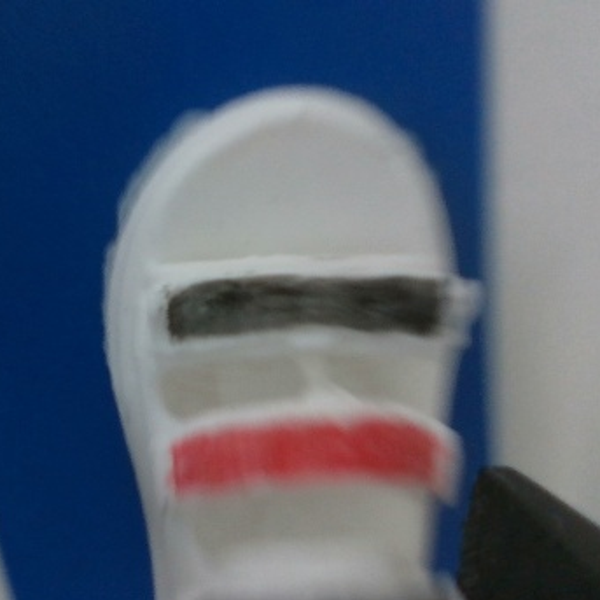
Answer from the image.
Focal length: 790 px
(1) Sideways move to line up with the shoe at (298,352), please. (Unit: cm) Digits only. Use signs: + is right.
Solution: 1.5
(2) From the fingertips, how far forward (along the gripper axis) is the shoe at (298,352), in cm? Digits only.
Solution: 3.8
